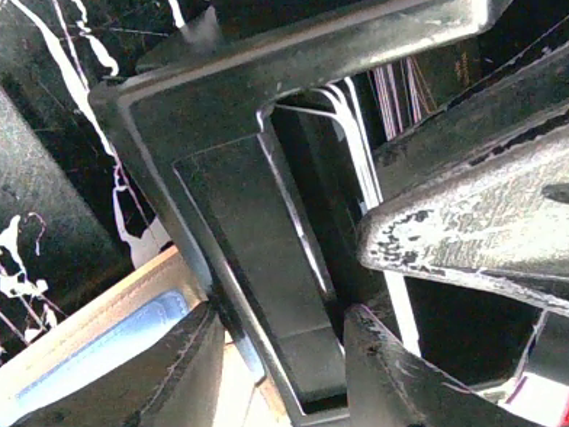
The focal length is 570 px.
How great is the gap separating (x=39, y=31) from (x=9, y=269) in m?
0.05

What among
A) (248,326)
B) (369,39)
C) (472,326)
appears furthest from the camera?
(472,326)

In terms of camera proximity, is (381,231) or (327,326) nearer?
(381,231)

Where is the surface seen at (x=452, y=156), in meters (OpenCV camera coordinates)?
(0.033, -0.011, 0.112)

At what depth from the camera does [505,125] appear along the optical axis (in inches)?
4.31

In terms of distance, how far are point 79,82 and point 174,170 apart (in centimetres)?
3.8

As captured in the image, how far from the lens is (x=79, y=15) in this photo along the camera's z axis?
122 mm

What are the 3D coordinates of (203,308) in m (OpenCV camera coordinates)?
(-0.019, 0.023, 0.134)

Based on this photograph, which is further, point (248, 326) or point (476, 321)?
point (476, 321)

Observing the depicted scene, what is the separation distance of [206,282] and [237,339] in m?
0.02

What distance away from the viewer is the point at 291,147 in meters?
0.12

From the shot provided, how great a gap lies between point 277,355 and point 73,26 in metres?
0.09

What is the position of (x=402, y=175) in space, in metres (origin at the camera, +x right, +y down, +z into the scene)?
(0.024, -0.008, 0.117)

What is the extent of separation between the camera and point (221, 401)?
0.18m

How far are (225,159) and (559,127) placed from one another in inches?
2.30

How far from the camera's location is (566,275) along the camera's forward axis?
0.368 feet

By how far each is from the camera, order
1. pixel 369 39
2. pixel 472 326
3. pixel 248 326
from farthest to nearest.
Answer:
pixel 472 326 > pixel 248 326 > pixel 369 39

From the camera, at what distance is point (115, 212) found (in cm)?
13.8

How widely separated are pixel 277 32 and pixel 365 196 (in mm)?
42

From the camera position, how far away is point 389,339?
0.11 m

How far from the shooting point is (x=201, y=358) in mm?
107

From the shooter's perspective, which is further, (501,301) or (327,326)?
(501,301)

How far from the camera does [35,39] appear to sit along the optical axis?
116 mm
